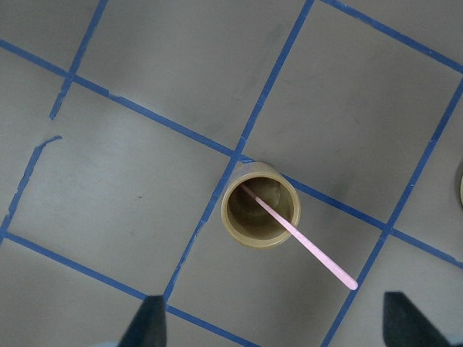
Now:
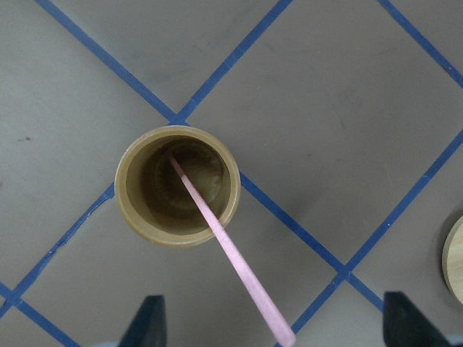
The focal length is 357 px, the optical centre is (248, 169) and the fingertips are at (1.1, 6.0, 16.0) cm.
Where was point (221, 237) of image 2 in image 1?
[296, 235]
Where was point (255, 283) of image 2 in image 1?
[324, 256]
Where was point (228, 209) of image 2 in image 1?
[295, 215]
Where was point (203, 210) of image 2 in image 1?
[279, 219]
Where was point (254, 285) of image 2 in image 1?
[324, 258]
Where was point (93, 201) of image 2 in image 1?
[195, 226]
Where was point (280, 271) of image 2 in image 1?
[339, 240]
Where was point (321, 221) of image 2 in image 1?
[359, 197]
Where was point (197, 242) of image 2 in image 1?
[282, 241]
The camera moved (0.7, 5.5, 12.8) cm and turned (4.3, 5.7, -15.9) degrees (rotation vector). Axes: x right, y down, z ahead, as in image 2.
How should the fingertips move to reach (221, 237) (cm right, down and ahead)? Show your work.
Same point in image 1: (296, 235)
Lens distortion: small
Corrected for the turn = (296, 235) rotated by (-4.3, -5.7, 15.9) degrees = (237, 268)
Disparity in y = 268 - 237 = 31 px
Pixels from centre = 268 - 169 = 99 px
Depth = (focal length * move down - pixels from centre * move ahead) / disparity = (357 * 5.5 - 99 * 12.8) / 31 = (1963.5 - 1267.2) / 31 = 696.3 / 31 = 22.5 cm
Right of the camera = (x - centre x) * depth / focal length = (221 - 248) * 22.5 / 357 = -1.7 cm
Down from the camera = (y - centre y) * depth / focal length = (237 - 169) * 22.5 / 357 = 4.3 cm
From the fingertips = (right, down, depth) - fingertips = (-1.7, 4.3, 22.5) - (1.1, 6.0, 16.0) = (-2.8, -1.7, 6.5) cm
Between the fingers? no
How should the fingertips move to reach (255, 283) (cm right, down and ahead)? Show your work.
Same point in image 1: (324, 256)
Lens distortion: small, but the point shifts too little to triangulate reliably
Depth ~ 18.7 cm
Right of the camera = (x - centre x) * depth / focal length = (255 - 248) * 18.7 / 357 = 0.4 cm
Down from the camera = (y - centre y) * depth / focal length = (283 - 169) * 18.7 / 357 = 6.0 cm
From the fingertips = (right, down, depth) - fingertips = (0.4, 6.0, 18.7) - (1.1, 6.0, 16.0) = (-0.7, 0.0, 2.7) cm
Between the fingers? no
